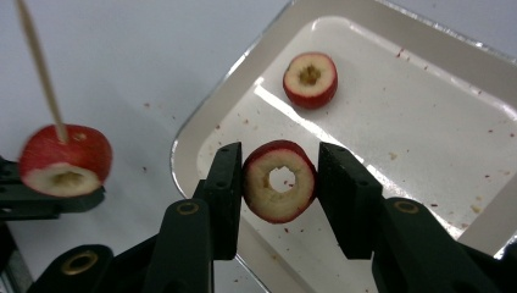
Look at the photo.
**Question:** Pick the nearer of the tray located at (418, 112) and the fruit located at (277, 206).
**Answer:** the fruit

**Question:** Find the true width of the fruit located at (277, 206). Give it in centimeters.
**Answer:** about 2.2cm

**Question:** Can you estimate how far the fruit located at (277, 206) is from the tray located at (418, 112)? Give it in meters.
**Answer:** about 0.102m

